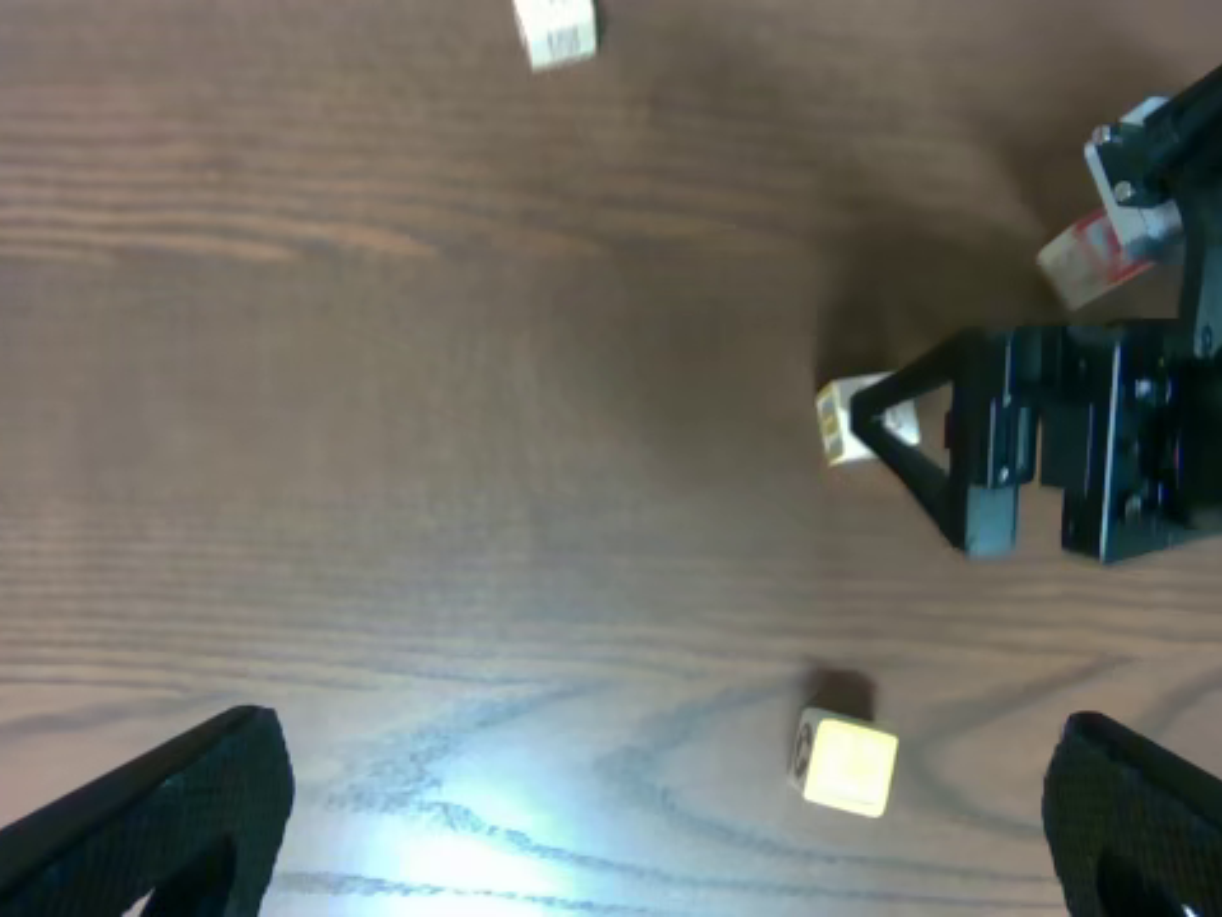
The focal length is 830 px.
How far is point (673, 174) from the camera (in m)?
0.365
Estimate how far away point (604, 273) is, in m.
0.358
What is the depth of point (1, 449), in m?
0.337
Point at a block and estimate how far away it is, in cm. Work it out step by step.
Location: (843, 760)
Edges: (795, 751), (891, 775)
Size in the image = √((891 − 795)² + (775 − 751)²) = 99 px
Actual size ≈ 3.6 cm
Distance = focal length × actual size / size in the image = 830 × 3.6 / 99 = 30.2 cm
